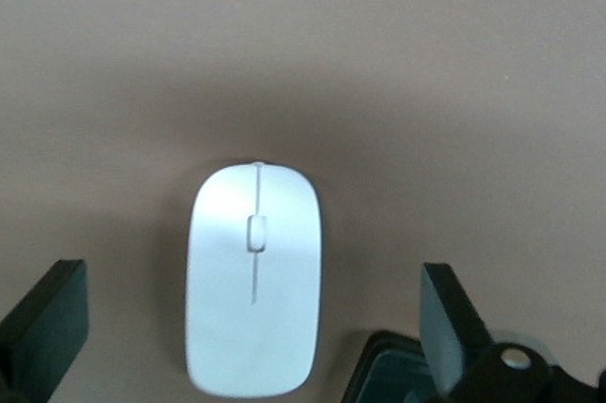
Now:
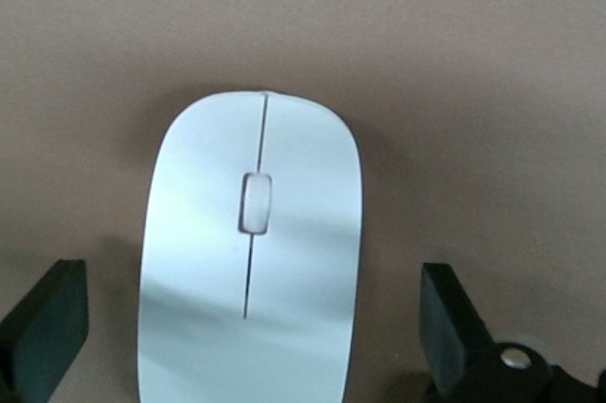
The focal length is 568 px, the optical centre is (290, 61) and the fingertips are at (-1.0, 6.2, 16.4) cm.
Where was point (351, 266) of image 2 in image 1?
[317, 267]
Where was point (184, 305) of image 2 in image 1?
[214, 299]
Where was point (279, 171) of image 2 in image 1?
[270, 213]
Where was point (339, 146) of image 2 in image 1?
[306, 196]
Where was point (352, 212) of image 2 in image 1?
[315, 235]
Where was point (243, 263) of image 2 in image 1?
[250, 270]
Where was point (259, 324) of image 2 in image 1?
[262, 308]
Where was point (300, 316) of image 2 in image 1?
[287, 300]
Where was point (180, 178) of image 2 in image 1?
[208, 221]
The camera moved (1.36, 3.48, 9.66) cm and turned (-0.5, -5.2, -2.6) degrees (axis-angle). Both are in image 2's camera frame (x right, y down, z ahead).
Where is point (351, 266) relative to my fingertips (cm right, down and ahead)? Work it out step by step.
Same point in image 1: (317, 267)
Lens distortion: small
Corrected for the turn = (317, 267) rotated by (0.5, 5.2, 2.6) degrees = (359, 265)
Shift in x = 359 − 351 = 8 px, too small to triangulate
Depth by eye ≈ 15.1 cm
Right of the camera = (x − centre x) × depth / focal length = (351 − 290) × 15.1 / 568 = 1.6 cm
Down from the camera = (y − centre y) × depth / focal length = (266 − 61) × 15.1 / 568 = 5.4 cm
Offset = (right, down, depth) − fingertips = (1.6, 5.4, 15.1) − (-1.0, 6.2, 16.4) = (2.6, -0.8, -1.3) cm
If I closed now, would that point be between the fingertips? maybe
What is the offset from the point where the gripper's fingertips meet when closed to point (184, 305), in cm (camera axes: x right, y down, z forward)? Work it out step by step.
Same point in image 1: (214, 299)
Lens distortion: small
Corrected for the turn = (214, 299) rotated by (0.5, 5.2, 2.6) degrees = (256, 289)
Shift in x = 256 − 184 = 72 px
Pixels from centre = 256 − 290 = -34 px
Depth = (focal length × move right − pixels from centre × move ahead) / shift = (568 × 1.36 − (-34) × 9.66) / 72 = (772.48 − (-328.44)) / 72 = 1100.92 / 72 = 15.3 cm
Right of the camera = (x − centre x) × depth / focal length = (184 − 290) × 15.3 / 568 = -2.9 cm
Down from the camera = (y − centre y) × depth / focal length = (305 − 61) × 15.3 / 568 = 6.6 cm
Offset = (right, down, depth) − fingertips = (-2.9, 6.6, 15.3) − (-1.0, 6.2, 16.4) = (-1.9, 0.4, -1.1) cm
If I closed now, would that point be between the fingertips? yes
